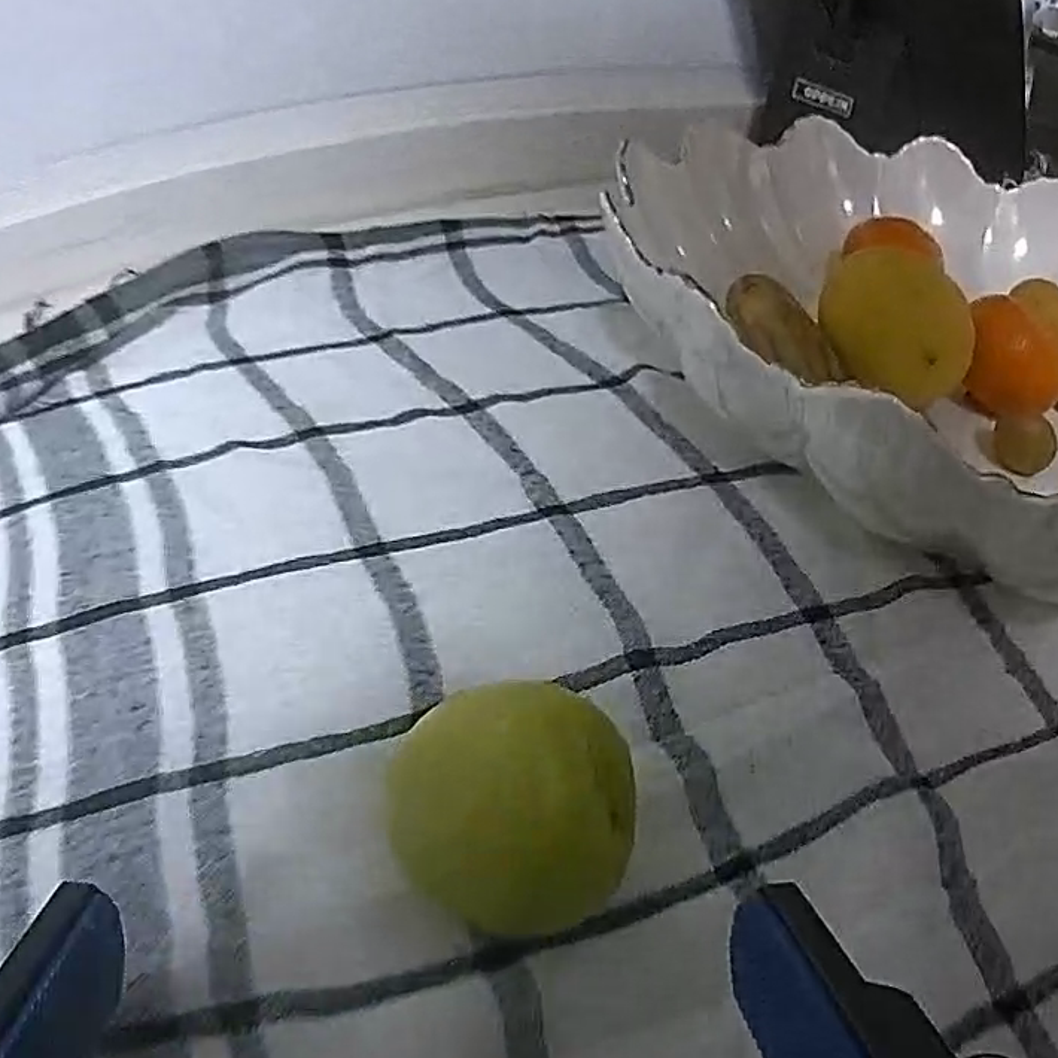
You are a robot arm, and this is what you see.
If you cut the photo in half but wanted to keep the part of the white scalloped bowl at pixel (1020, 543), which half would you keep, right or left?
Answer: right
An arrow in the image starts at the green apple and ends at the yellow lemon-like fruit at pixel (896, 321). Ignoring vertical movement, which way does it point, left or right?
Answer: right
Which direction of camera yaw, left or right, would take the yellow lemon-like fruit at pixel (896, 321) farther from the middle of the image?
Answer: left
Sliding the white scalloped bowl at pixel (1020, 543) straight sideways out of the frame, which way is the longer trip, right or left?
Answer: left
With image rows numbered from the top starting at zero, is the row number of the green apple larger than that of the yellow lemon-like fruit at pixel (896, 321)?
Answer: yes
